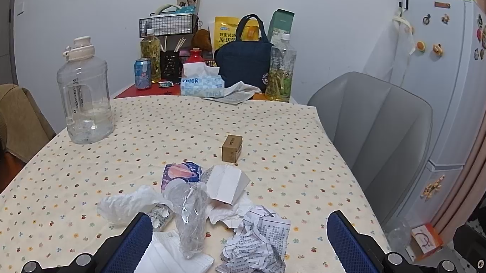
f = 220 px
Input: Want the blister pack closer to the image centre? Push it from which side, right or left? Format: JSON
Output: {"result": "left"}
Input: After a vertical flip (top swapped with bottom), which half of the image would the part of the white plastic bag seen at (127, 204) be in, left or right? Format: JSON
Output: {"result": "left"}
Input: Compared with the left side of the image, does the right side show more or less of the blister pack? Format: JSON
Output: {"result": "less"}
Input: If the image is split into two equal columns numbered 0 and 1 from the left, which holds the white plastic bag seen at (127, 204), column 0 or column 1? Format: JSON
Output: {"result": "column 0"}
